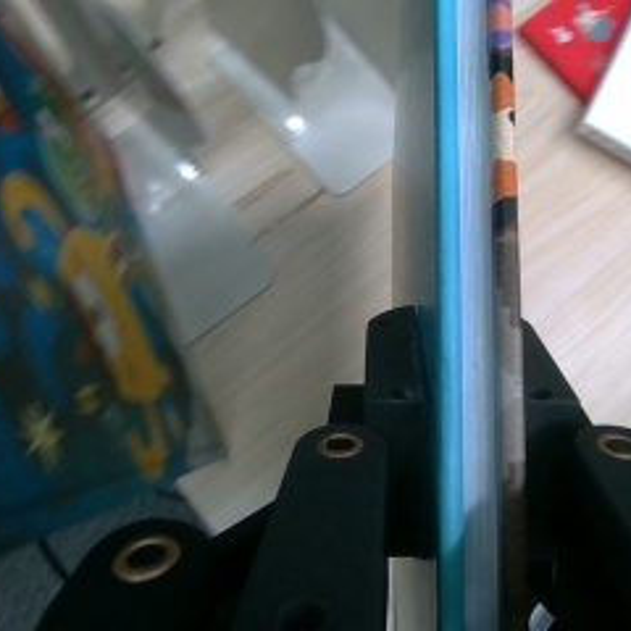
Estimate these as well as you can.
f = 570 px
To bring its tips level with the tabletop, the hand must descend twenty-five centimetres.
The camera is thirty-six centimetres above the tabletop.
